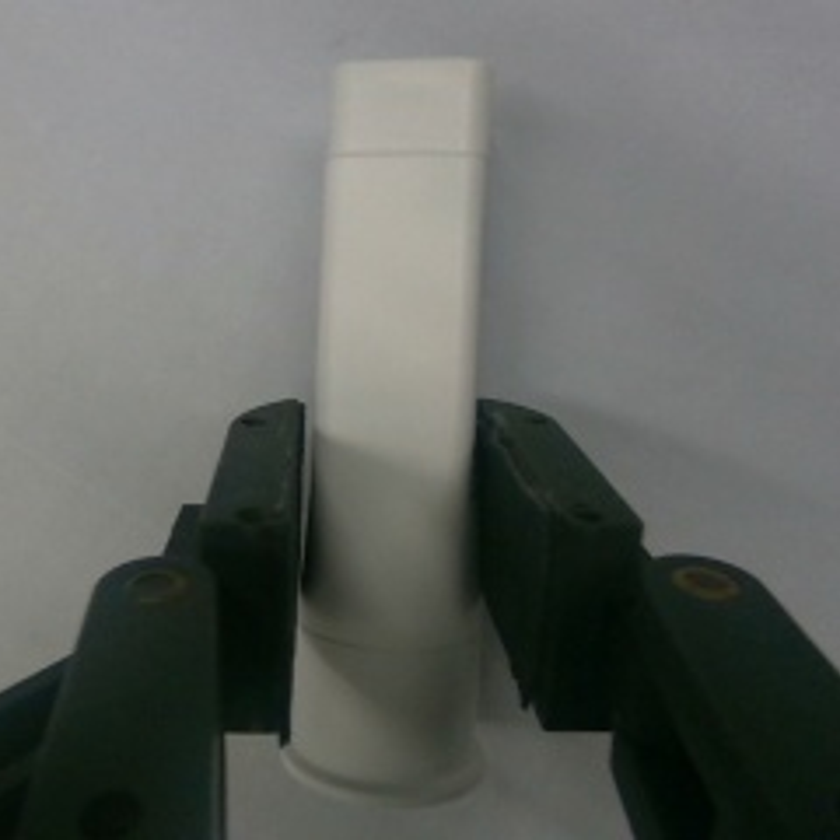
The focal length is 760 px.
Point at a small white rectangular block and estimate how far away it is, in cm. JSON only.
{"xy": [400, 439], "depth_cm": 8.1}
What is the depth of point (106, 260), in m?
0.119
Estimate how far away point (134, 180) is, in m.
0.118
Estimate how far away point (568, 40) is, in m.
0.105
